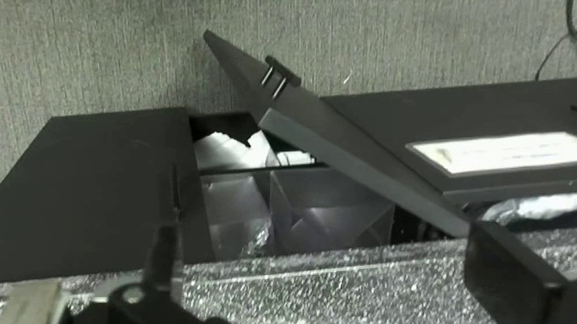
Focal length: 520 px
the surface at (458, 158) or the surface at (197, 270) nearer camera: the surface at (197, 270)
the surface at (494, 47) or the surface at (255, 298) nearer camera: the surface at (255, 298)
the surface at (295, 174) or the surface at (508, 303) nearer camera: the surface at (508, 303)
